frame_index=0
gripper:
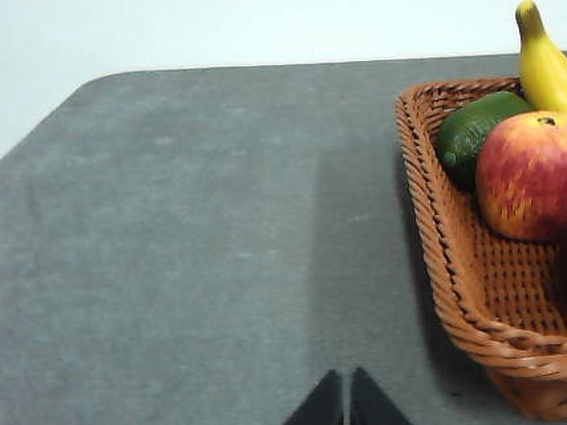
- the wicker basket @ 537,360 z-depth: 20 cm
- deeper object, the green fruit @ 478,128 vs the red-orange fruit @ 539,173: The green fruit
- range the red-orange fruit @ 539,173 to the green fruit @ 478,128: 8 cm
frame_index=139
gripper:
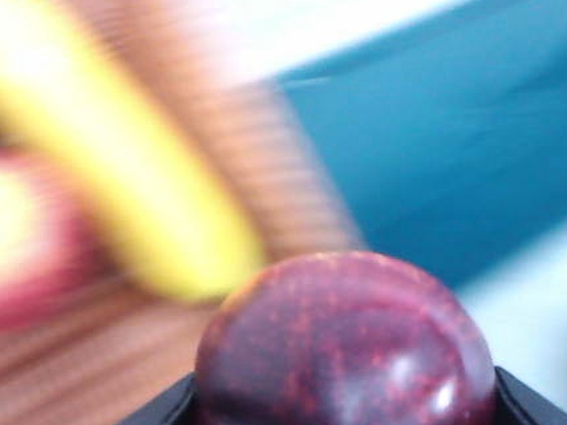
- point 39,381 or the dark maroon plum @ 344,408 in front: The dark maroon plum @ 344,408
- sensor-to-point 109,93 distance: 29 cm
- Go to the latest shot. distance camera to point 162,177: 27 cm
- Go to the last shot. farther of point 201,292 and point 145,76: Point 145,76
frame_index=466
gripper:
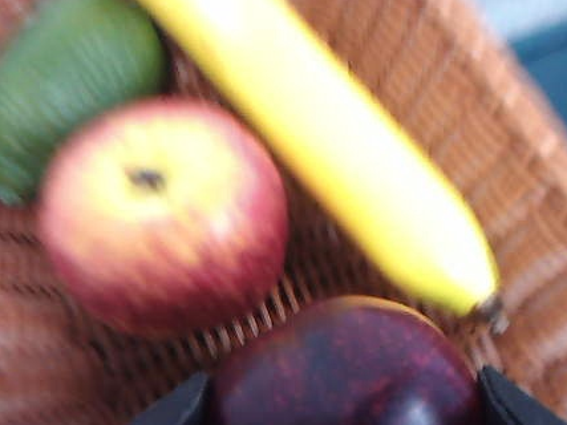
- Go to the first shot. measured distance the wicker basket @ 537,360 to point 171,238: 27 cm
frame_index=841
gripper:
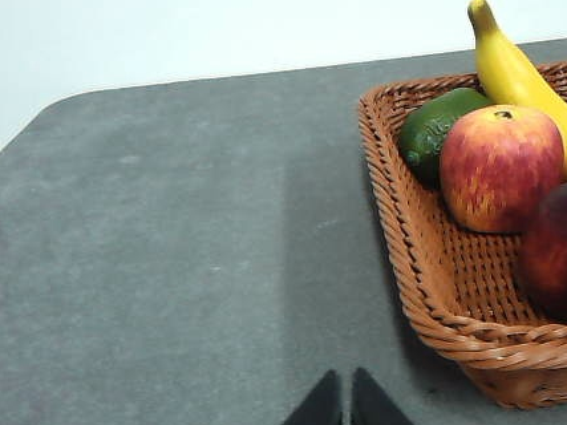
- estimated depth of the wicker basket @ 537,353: 20 cm
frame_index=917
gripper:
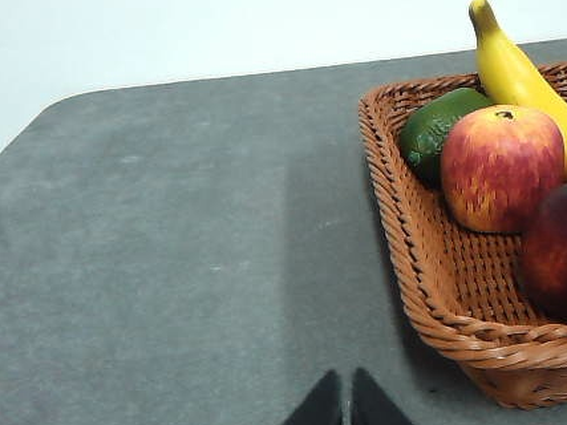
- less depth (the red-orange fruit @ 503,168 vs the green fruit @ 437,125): The red-orange fruit
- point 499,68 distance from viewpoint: 40 cm
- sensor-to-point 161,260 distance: 40 cm
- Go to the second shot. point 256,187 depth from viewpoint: 27 cm
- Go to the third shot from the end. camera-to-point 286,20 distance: 22 cm
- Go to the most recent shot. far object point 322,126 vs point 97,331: Point 322,126
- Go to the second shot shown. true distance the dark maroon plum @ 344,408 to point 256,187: 18 cm
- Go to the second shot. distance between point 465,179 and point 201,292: 17 cm
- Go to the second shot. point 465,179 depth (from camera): 34 cm
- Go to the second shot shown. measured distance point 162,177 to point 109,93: 5 cm
